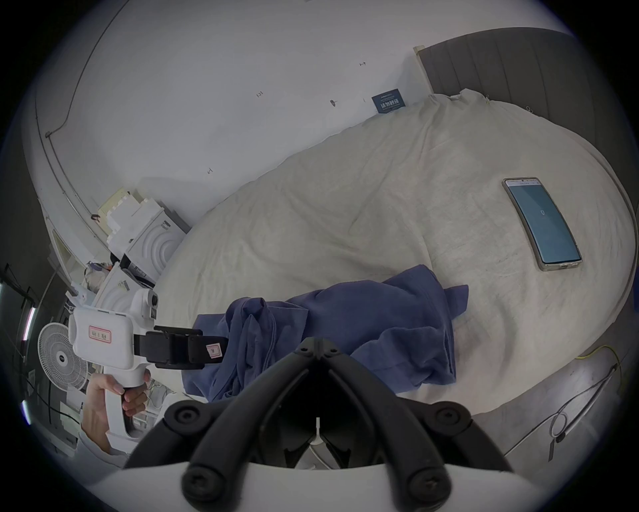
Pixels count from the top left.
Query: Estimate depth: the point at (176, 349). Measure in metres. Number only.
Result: 0.152
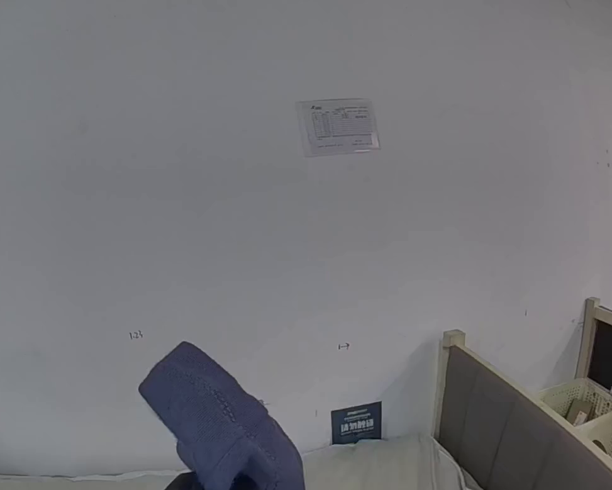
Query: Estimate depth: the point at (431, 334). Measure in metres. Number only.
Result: 1.109
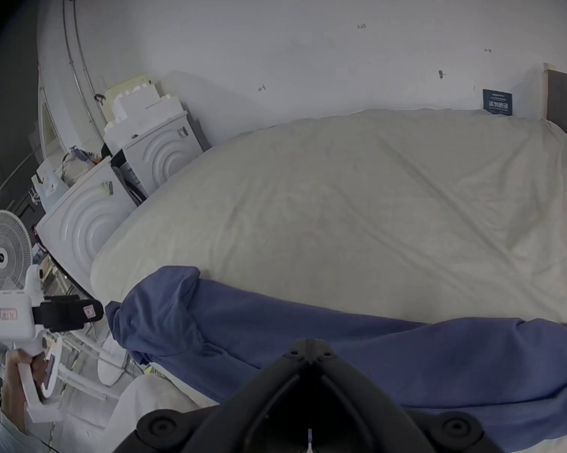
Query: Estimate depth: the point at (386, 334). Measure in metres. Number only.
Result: 0.162
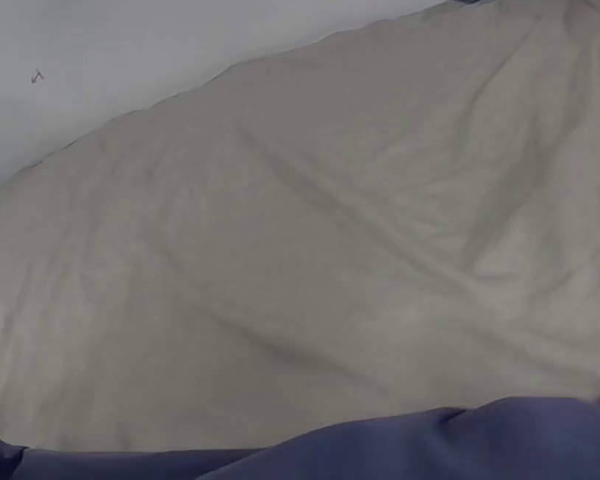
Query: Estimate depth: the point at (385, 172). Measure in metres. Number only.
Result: 0.379
